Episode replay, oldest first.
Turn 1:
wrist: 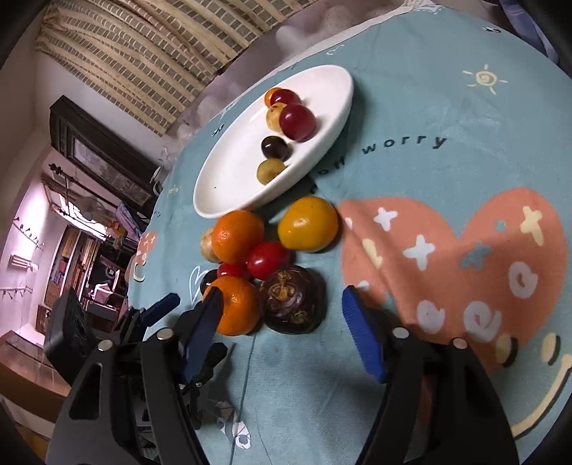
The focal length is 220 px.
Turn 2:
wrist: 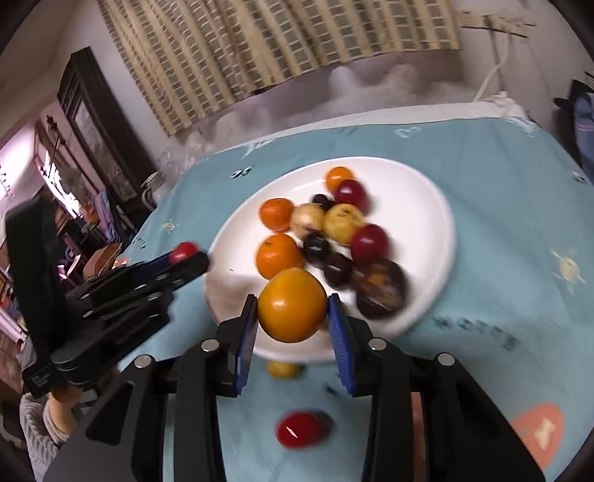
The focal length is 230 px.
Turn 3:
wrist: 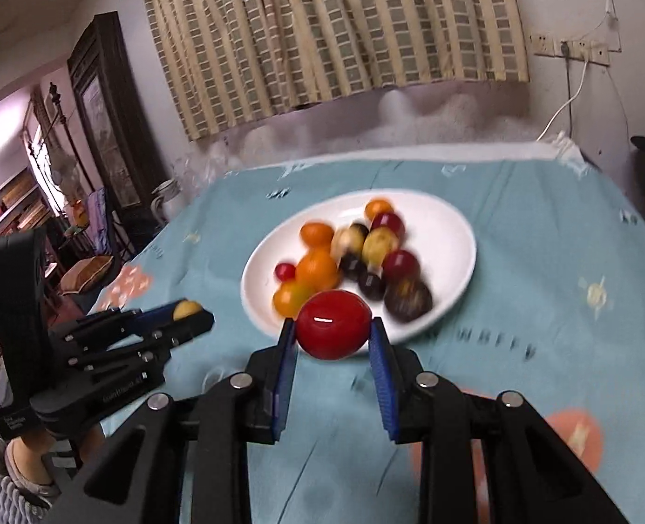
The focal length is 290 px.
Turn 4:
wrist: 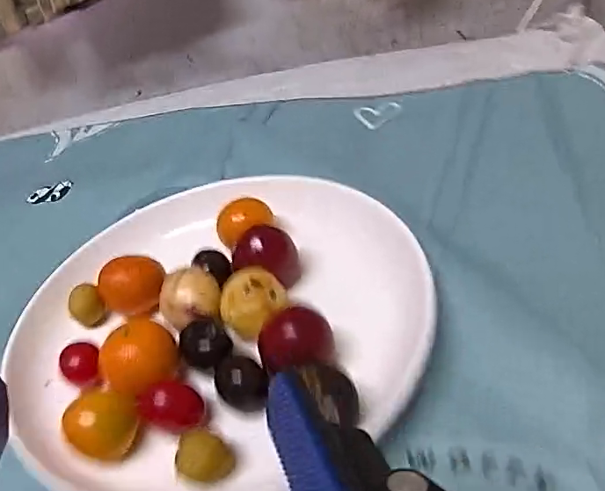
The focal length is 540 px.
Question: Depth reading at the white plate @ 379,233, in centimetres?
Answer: 32.9cm

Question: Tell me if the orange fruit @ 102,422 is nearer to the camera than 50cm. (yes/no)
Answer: Yes

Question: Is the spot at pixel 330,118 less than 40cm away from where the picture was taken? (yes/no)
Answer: No

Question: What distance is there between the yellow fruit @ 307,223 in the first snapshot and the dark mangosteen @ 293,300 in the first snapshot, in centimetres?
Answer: 4.8cm

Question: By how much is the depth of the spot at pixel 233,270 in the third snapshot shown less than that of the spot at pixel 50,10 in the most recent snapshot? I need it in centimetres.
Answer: 40.2cm

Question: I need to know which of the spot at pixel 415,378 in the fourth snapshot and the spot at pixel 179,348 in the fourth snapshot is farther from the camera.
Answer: The spot at pixel 179,348 in the fourth snapshot

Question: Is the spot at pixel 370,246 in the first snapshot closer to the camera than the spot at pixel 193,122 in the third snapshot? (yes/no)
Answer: Yes

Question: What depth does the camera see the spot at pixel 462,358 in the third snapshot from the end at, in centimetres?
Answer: 12.0cm

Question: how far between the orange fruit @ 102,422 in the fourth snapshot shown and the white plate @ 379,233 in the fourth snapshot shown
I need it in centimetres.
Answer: 19.2cm

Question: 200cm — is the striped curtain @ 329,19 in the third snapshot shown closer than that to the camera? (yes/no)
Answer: Yes

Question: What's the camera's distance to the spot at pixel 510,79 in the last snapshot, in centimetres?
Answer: 46.0cm

